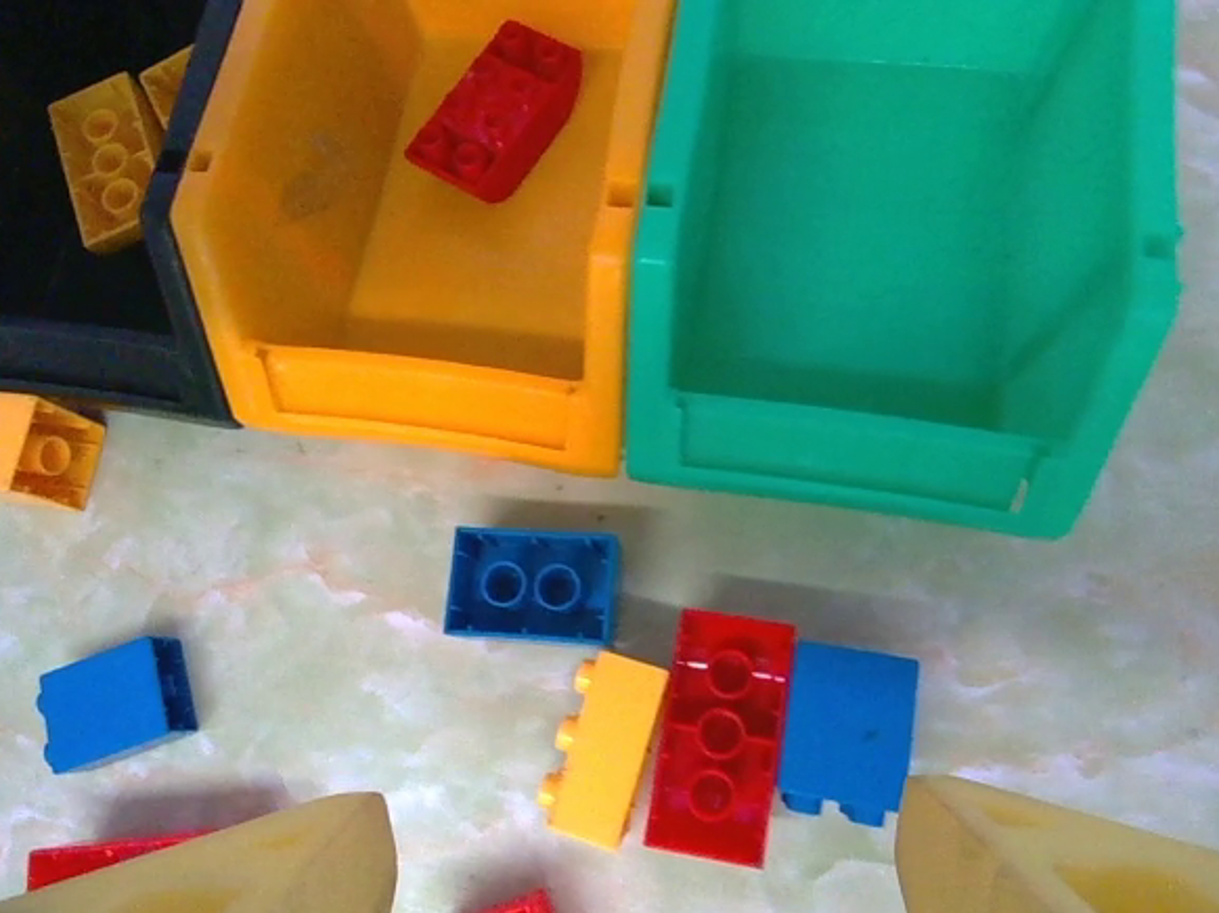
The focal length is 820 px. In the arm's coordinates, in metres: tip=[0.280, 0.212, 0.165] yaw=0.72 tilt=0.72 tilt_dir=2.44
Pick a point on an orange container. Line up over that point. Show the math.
Orange container: pixel (382, 304)
Spot straight below the gripper: (705, 771)
Error right in the picture: about -0.105 m
Error up in the picture: about 0.155 m
Picture right, in the arm's axes = (cos(yaw), sin(yaw)) = (cos(0.72), sin(0.72)) = (0.752, 0.659)
Picture up, in the arm's axes = (-sin(yaw), cos(yaw)) = (-0.659, 0.752)
Move = error right * picture right + error up * picture up = -0.105 * (0.752, 0.659) + 0.155 * (-0.659, 0.752) = (-0.181, 0.047) m
New position = tip + move = (0.280, 0.212) + (-0.181, 0.047) = (0.099, 0.259) m
Distance to move = sqrt((-0.181)^2 + 0.047^2) = 0.187 m
Lined up to begin with (within 0.02 m)? 0.187 >= 0.02, so no
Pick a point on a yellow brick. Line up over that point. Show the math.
Yellow brick: pixel (587, 796)
Spot straight below the gripper: (705, 771)
Error right in the picture: about -0.030 m
Error up in the picture: about -0.006 m
Picture right, in the arm's axes = (cos(yaw), sin(yaw)) = (cos(0.72), sin(0.72)) = (0.752, 0.659)
Picture up, in the arm's axes = (-sin(yaw), cos(yaw)) = (-0.659, 0.752)
Move = error right * picture right + error up * picture up = -0.030 * (0.752, 0.659) + (-0.006) * (-0.659, 0.752) = (-0.019, -0.024) m
New position = tip + move = (0.280, 0.212) + (-0.019, -0.024) = (0.261, 0.188) m
Distance to move = sqrt((-0.019)^2 + (-0.024)^2) = 0.031 m
Lined up to begin with (within 0.02 m)? 0.031 >= 0.02, so no
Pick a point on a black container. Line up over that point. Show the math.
Black container: pixel (57, 325)
Spot straight below the gripper: (705, 771)
Error right in the picture: about -0.191 m
Error up in the picture: about 0.134 m
Picture right, in the arm's axes = (cos(yaw), sin(yaw)) = (cos(0.72), sin(0.72)) = (0.752, 0.659)
Picture up, in the arm's axes = (-sin(yaw), cos(yaw)) = (-0.659, 0.752)
Move = error right * picture right + error up * picture up = -0.191 * (0.752, 0.659) + 0.134 * (-0.659, 0.752) = (-0.232, -0.025) m
New position = tip + move = (0.280, 0.212) + (-0.232, -0.025) = (0.048, 0.187) m
Distance to move = sqrt((-0.232)^2 + (-0.025)^2) = 0.233 m
Lined up to begin with (within 0.02 m)? 0.233 >= 0.02, so no
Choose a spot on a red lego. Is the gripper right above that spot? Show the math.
Red lego: pixel (512, 99)
Spot straight below the gripper: (705, 771)
Error right in the picture: about -0.055 m
Error up in the picture: about 0.217 m
Picture right, in the arm's axes = (cos(yaw), sin(yaw)) = (cos(0.72), sin(0.72)) = (0.752, 0.659)
Picture up, in the arm's axes = (-sin(yaw), cos(yaw)) = (-0.659, 0.752)
Move = error right * picture right + error up * picture up = -0.055 * (0.752, 0.659) + 0.217 * (-0.659, 0.752) = (-0.184, 0.127) m
New position = tip + move = (0.280, 0.212) + (-0.184, 0.127) = (0.096, 0.339) m
Distance to move = sqrt((-0.184)^2 + 0.127^2) = 0.224 m
Lined up (within 0.02 m)? 0.224 >= 0.02, so no
